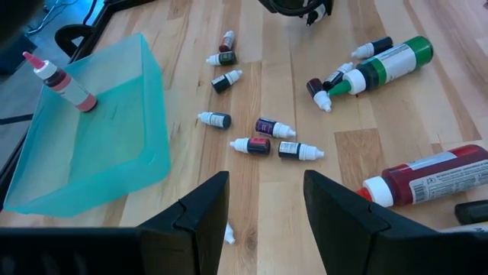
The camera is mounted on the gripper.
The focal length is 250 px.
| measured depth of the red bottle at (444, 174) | 20.1 cm. |
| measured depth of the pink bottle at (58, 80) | 38.1 cm. |
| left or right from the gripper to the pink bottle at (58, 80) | Left. |
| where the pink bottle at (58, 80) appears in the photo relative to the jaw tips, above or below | Above. |
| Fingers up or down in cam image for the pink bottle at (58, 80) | Up. |
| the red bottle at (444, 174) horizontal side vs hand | Right. |
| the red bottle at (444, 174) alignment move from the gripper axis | 15.4 cm to the right, then 4.0 cm down. |
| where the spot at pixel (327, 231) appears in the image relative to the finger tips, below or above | Below. |
